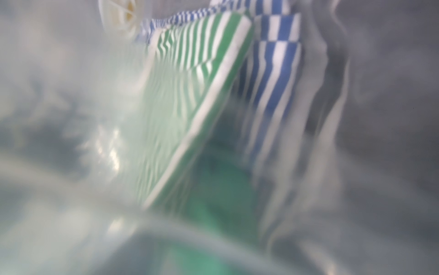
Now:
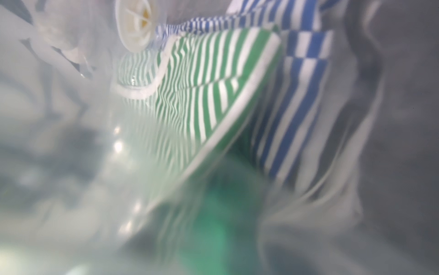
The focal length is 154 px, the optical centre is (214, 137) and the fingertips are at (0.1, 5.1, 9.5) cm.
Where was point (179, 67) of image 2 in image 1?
[165, 59]
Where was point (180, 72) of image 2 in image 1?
[165, 64]
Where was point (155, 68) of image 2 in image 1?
[142, 62]
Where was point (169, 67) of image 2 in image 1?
[156, 60]
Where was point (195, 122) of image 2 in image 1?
[179, 110]
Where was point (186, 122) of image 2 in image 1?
[171, 111]
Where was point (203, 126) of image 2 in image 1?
[185, 112]
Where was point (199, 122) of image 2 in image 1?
[181, 109]
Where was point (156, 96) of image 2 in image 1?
[144, 90]
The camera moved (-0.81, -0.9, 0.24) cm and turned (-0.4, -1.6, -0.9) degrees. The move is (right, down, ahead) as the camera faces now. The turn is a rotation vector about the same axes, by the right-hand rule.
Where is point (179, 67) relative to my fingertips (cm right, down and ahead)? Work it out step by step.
Match in image 1: (165, 59)
Lens distortion: small
With the camera's turn undone = (165, 59) rotated by (0.4, 1.6, 0.9) degrees = (171, 58)
Parallax in y = 58 - 67 = -9 px, too small to triangulate
Depth by eye ≈ 11.5 cm
Right of the camera ≈ -2.6 cm
Down from the camera ≈ -4.9 cm
From the fingertips = (right, down, depth) - fingertips = (-2.6, -4.9, 11.5) - (0.1, 5.1, 9.5) = (-2.7, -10.0, 2.0) cm
If I closed now, would that point be between the fingertips? no
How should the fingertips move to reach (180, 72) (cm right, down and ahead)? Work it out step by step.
Match in image 1: (165, 64)
Lens distortion: small
With the camera's turn undone = (165, 64) rotated by (0.4, 1.6, 0.9) degrees = (171, 63)
Parallax in x = 171 - 180 = -9 px, too small to triangulate
Depth by eye ≈ 11.5 cm
Right of the camera ≈ -2.6 cm
Down from the camera ≈ -4.5 cm
From the fingertips = (right, down, depth) - fingertips = (-2.6, -4.5, 11.5) - (0.1, 5.1, 9.5) = (-2.7, -9.6, 2.0) cm
If I closed now, would that point be between the fingertips? no
